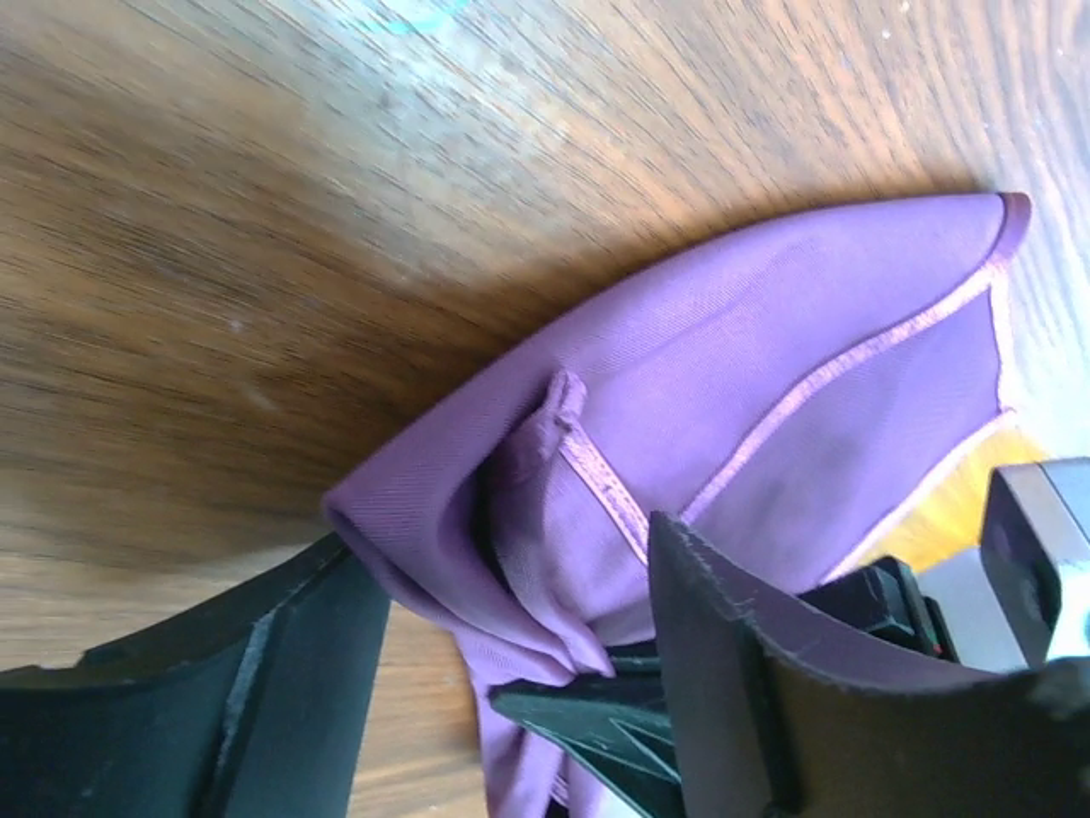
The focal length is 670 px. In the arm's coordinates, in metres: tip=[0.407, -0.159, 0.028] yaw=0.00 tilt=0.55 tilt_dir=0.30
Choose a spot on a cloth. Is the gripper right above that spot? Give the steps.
Cloth: at (792, 370)
Going straight down, the gripper lands at: (519, 524)
Offset right in the picture ≈ 0.100 m
Offset up in the picture ≈ -0.001 m
Picture right, in the arm's axes = (cos(yaw), sin(yaw)) = (cos(0.00), sin(0.00)) = (1.000, 0.000)
Picture up, in the arm's axes = (-sin(yaw), cos(yaw)) = (0.000, 1.000)
Move = offset right × picture right + offset up × picture up = 0.100 × (1.000, 0.000) + (-0.001) × (0.000, 1.000) = (0.100, -0.001) m
New position = tip + move = (0.407, -0.159) + (0.100, -0.001) = (0.507, -0.160) m
Length of the move = √(0.100² + (-0.001)²) = 0.100 m
Lined up (within 0.02 m)? 0.100 ≥ 0.02, so no
